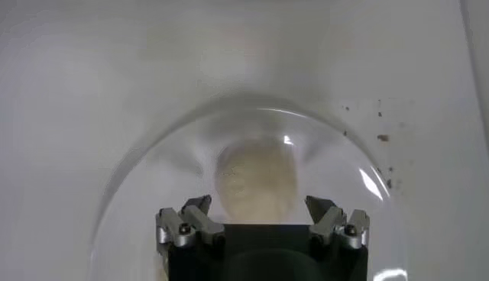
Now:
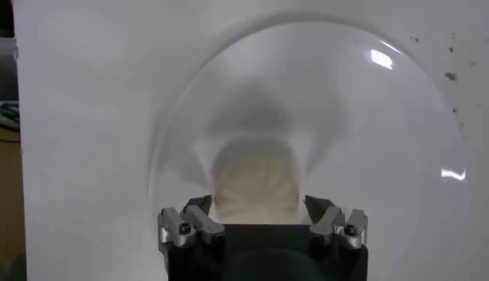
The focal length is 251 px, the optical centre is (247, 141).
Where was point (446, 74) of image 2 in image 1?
[378, 136]
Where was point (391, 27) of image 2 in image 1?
[322, 99]
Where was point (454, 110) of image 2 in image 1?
[390, 169]
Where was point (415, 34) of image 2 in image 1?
[345, 103]
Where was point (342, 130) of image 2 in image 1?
[284, 198]
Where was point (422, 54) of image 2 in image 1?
[354, 120]
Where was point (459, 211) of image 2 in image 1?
[409, 266]
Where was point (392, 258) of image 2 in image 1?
out of view
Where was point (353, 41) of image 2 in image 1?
[287, 116]
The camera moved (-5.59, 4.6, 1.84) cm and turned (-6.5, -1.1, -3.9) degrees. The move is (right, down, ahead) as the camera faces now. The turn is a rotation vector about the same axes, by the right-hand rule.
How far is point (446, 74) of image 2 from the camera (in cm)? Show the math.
Match in image 1: (378, 136)
Lens distortion: small
Corrected for the turn = (378, 136) rotated by (6.5, 1.1, 3.9) degrees = (386, 116)
Disparity in x = 386 − 446 = -60 px
Pixels from centre = 386 − 247 = 139 px
Depth = (focal length × move right − pixels from centre × move ahead) ÷ disparity = (251 × (-5.59) − 139 × 1.84) ÷ (-60) = (-1403.09 − 255.76) ÷ (-60) = -1658.85 ÷ (-60) = 27.6 cm
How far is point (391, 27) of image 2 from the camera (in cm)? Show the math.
Match in image 1: (322, 99)
Lens distortion: small
Corrected for the turn = (322, 99) rotated by (6.5, 1.1, 3.9) degrees = (333, 74)
Disparity in x = 333 − 391 = -58 px
Pixels from centre = 333 − 247 = 86 px
Depth = (focal length × move right − pixels from centre × move ahead) ÷ disparity = (251 × (-5.59) − 86 × 1.84) ÷ (-58) = (-1403.09 − 158.24) ÷ (-58) = -1561.33 ÷ (-58) = 26.9 cm
